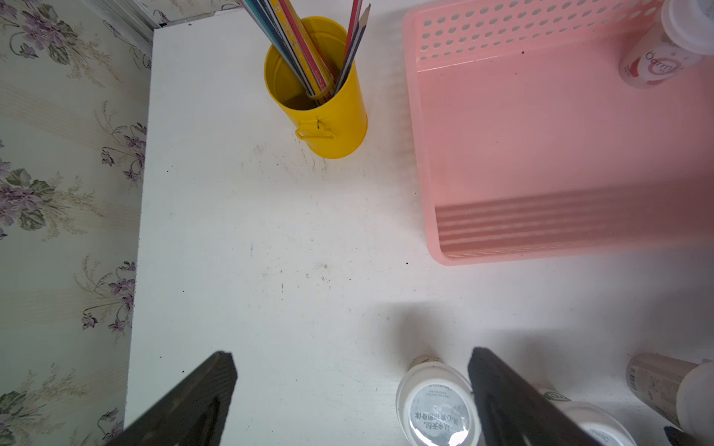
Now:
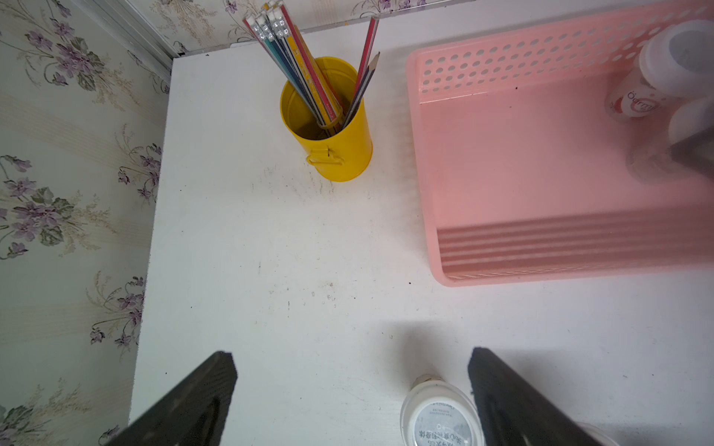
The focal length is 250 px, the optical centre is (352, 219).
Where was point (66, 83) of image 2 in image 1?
[36, 55]
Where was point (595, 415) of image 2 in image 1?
[596, 393]
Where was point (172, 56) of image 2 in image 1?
[152, 27]
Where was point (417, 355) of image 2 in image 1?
[415, 336]
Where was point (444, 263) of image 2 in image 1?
[443, 242]
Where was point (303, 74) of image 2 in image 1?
[287, 35]
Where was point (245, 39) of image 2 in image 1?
[230, 6]
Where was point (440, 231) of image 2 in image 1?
[438, 209]
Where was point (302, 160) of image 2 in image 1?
[293, 135]
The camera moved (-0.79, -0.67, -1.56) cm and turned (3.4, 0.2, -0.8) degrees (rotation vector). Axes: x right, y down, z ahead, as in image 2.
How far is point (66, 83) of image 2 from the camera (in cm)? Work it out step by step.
Match in image 1: (36, 55)
Lens distortion: small, but non-square pixels can throw off triangulation
Depth ≈ 34.5 cm
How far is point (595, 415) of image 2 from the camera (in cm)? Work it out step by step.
Match in image 1: (596, 393)
Lens distortion: small, but non-square pixels can throw off triangulation
Depth ≈ 25.9 cm
